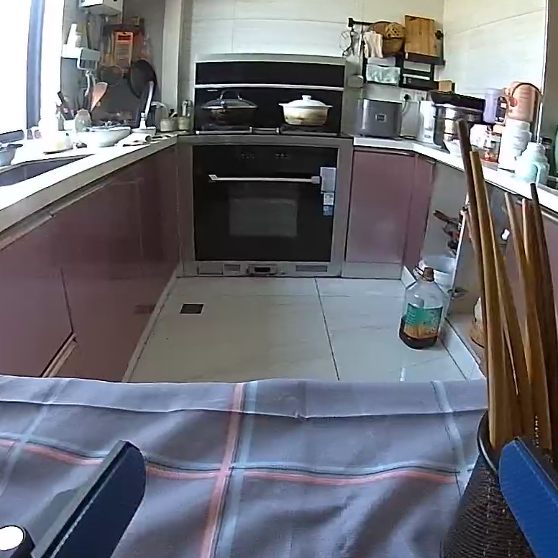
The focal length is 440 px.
Width-wise, the oven located at x=272, y=201 comes in at 2.7 feet.
The oven located at x=272, y=201 has a depth from the camera of 7.5 feet.
